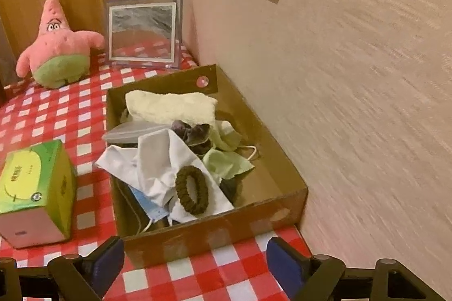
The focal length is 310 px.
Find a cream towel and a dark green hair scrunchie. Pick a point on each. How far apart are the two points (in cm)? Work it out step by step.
Cream towel: pixel (169, 105), depth ≈ 45.6 cm
Dark green hair scrunchie: pixel (192, 191), depth ≈ 35.4 cm
Difference in the image plane ≈ 12.7 cm
Depth difference = 45.6 - 35.4 = 10.2 cm
Total distance = √(difference in the image plane² + depth difference²) = √(12.7² + 10.2²) = 16.3 cm
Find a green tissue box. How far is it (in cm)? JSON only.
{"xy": [33, 187], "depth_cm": 34.1}
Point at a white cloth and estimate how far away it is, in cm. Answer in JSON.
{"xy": [157, 164], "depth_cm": 36.1}
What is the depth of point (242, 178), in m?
0.42
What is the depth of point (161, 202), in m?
0.34
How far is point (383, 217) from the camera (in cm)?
19.8
